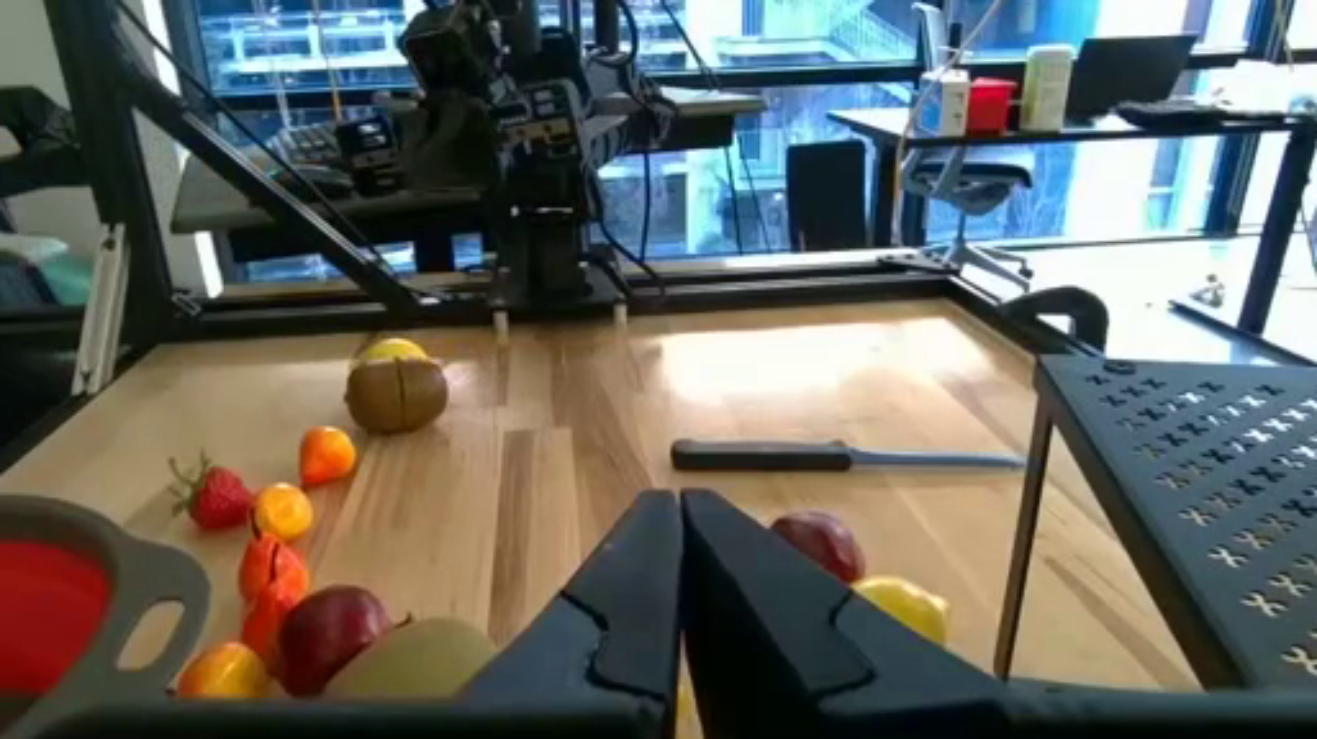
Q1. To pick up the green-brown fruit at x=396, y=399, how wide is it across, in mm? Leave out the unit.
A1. 66

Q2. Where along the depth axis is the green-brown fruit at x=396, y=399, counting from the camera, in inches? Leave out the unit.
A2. 21.3

